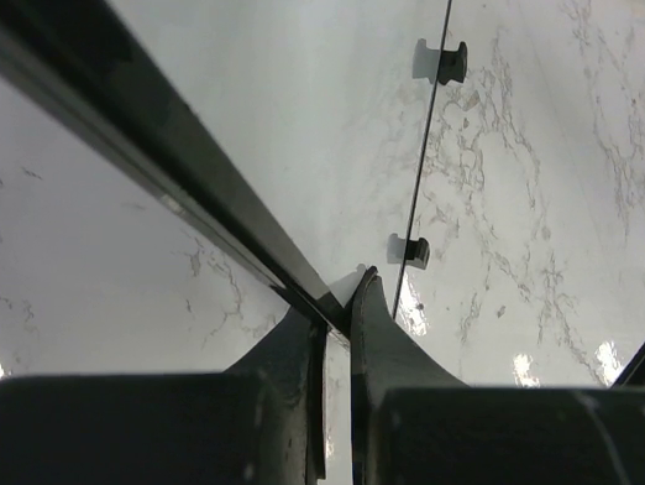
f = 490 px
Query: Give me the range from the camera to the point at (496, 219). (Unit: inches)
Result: 15.0
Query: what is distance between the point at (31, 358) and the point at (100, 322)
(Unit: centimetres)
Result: 3.0
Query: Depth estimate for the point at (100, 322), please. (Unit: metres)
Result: 0.226
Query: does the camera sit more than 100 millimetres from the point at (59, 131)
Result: yes
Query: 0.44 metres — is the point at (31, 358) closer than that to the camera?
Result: yes
